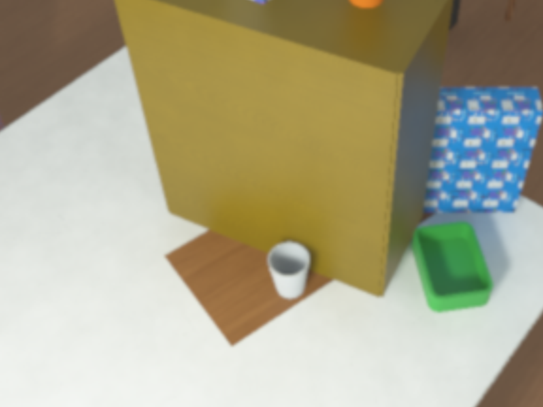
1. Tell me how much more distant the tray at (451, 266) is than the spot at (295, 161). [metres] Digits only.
0.22
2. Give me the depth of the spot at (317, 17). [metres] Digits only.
1.12
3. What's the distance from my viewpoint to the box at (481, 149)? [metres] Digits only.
1.44
